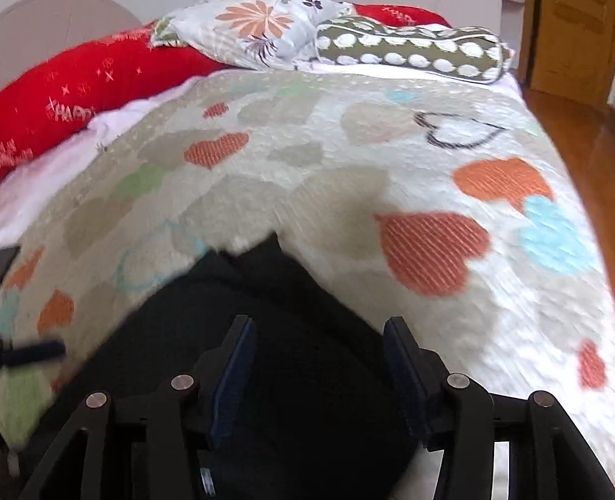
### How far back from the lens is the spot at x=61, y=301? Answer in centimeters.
23.7 cm

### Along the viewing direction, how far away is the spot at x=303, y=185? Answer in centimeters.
29.8 cm

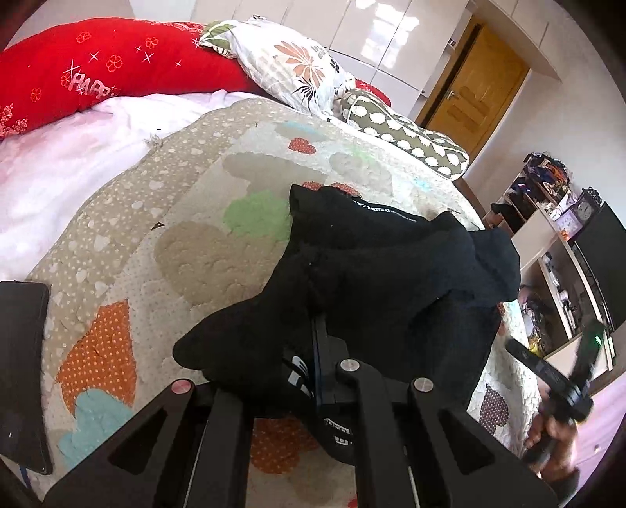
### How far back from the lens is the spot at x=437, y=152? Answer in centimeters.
55.9 cm

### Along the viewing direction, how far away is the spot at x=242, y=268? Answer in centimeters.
20.3 cm

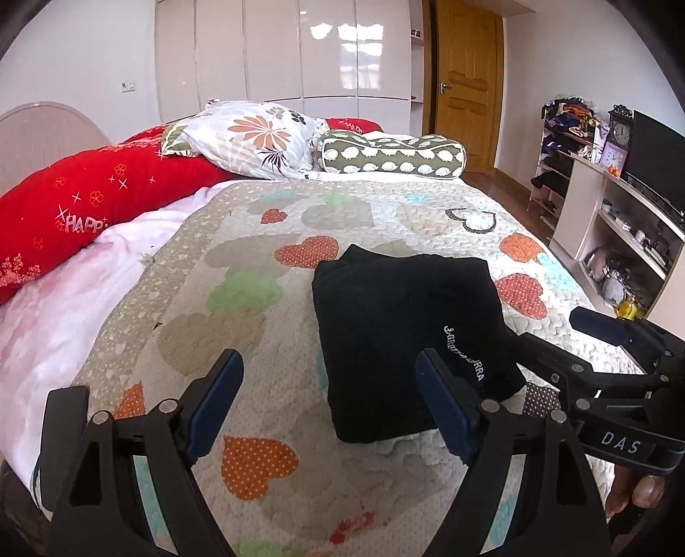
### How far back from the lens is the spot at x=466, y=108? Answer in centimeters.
208.8 cm

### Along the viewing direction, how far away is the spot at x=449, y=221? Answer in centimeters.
43.3 cm

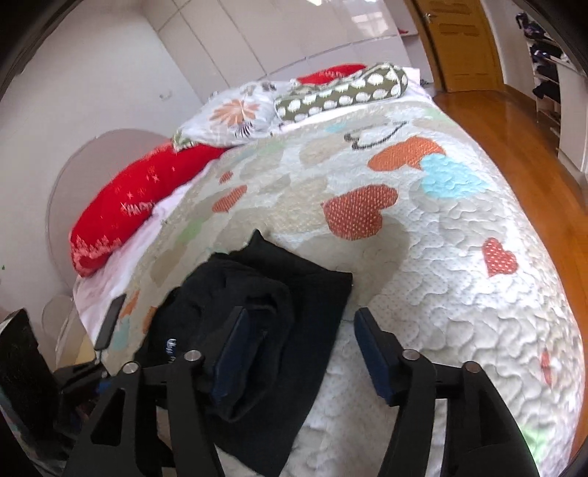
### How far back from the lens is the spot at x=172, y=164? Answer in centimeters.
72.5 cm

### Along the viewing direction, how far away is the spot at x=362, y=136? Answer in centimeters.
36.6 cm

